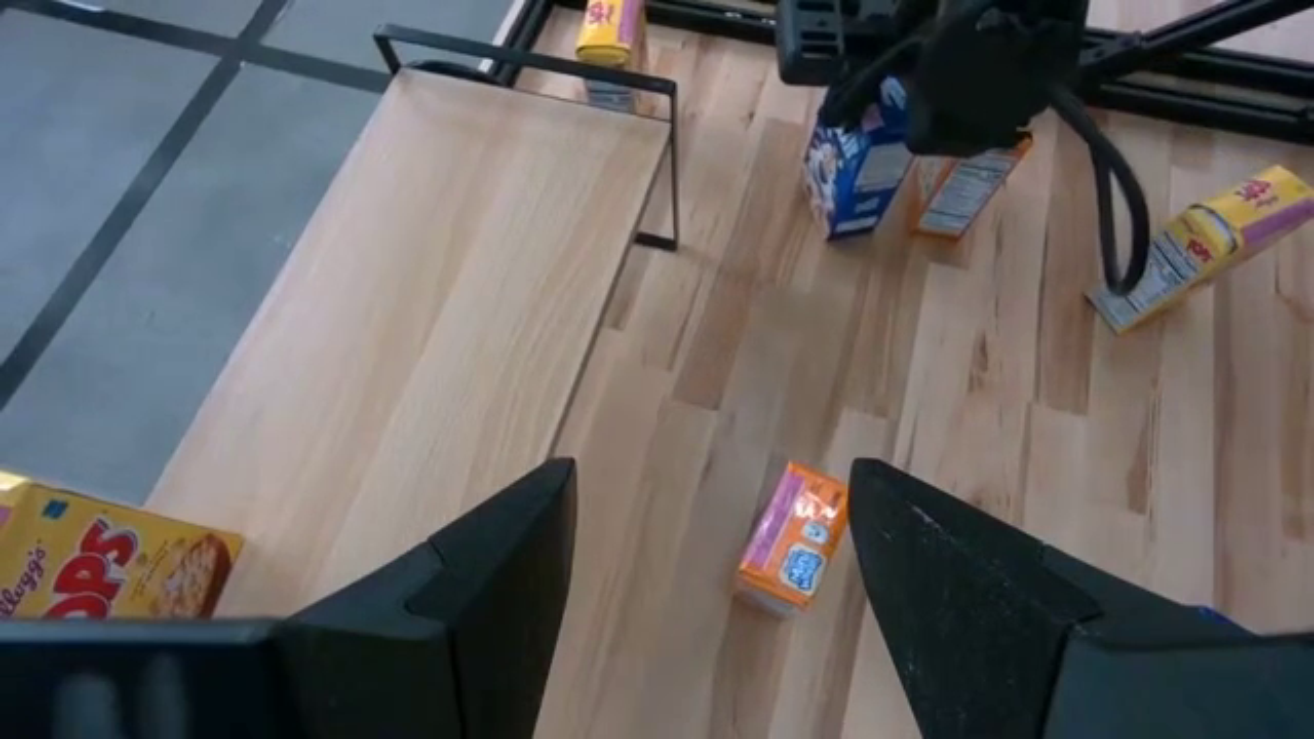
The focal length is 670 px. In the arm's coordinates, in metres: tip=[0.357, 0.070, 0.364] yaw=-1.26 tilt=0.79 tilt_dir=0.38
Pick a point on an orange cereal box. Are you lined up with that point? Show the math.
Orange cereal box: pixel (805, 516)
Where the gripper would land, going straight down: (714, 637)
Offset right in the image ~ 0.049 m
Offset up in the image ~ 0.052 m
Image right, in the arm's axes = (cos(yaw), sin(yaw)) = (cos(-1.26), sin(-1.26)) = (0.306, -0.952)
Image up, in the arm's axes = (-sin(yaw), cos(yaw)) = (0.952, 0.306)
Move = offset right * image right + offset up * image up = 0.049 * (0.306, -0.952) + 0.052 * (0.952, 0.306) = (0.064, -0.031) m
Goal = tip + move = (0.357, 0.070) + (0.064, -0.031) = (0.421, 0.039) m
Distance to move = sqrt(0.064**2 + (-0.031)**2) = 0.071 m
Lined up (within 0.02 m)? 0.071 >= 0.02, so no
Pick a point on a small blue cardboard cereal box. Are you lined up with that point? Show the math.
Small blue cardboard cereal box: pixel (855, 161)
Where the gripper would land, going straight down: (714, 637)
Offset right in the image ~ 0.108 m
Offset up in the image ~ 0.304 m
Image right, in the arm's axes = (cos(yaw), sin(yaw)) = (cos(-1.26), sin(-1.26)) = (0.306, -0.952)
Image up, in the arm's axes = (-sin(yaw), cos(yaw)) = (0.952, 0.306)
Move = offset right * image right + offset up * image up = 0.108 * (0.306, -0.952) + 0.304 * (0.952, 0.306) = (0.322, -0.010) m
Goal = tip + move = (0.357, 0.070) + (0.322, -0.010) = (0.679, 0.060) m
Distance to move = sqrt(0.322**2 + (-0.010)**2) = 0.322 m
Lined up (within 0.02 m)? 0.322 >= 0.02, so no
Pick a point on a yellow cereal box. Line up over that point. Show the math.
Yellow cereal box: pixel (103, 561)
Where the gripper would land, going straight down: (714, 637)
Offset right in the image ~ -0.240 m
Offset up in the image ~ 0.014 m
Image right, in the arm's axes = (cos(yaw), sin(yaw)) = (cos(-1.26), sin(-1.26)) = (0.306, -0.952)
Image up, in the arm's axes = (-sin(yaw), cos(yaw)) = (0.952, 0.306)
Move = offset right * image right + offset up * image up = -0.240 * (0.306, -0.952) + 0.014 * (0.952, 0.306) = (-0.060, 0.233) m
Goal = tip + move = (0.357, 0.070) + (-0.060, 0.233) = (0.297, 0.303) m
Distance to move = sqrt((-0.060)**2 + 0.233**2) = 0.241 m
Lined up before the move (within 0.02 m)? 0.241 >= 0.02, so no
